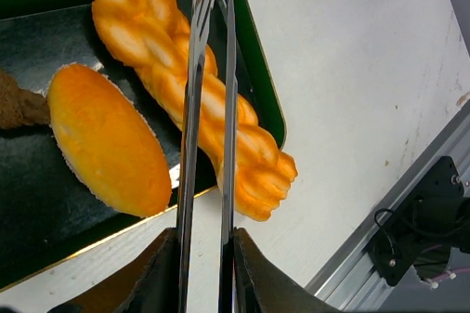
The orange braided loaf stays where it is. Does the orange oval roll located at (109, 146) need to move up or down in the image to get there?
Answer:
up
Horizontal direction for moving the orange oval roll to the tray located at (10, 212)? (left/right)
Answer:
left
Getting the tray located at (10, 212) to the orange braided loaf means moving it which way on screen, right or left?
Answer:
right
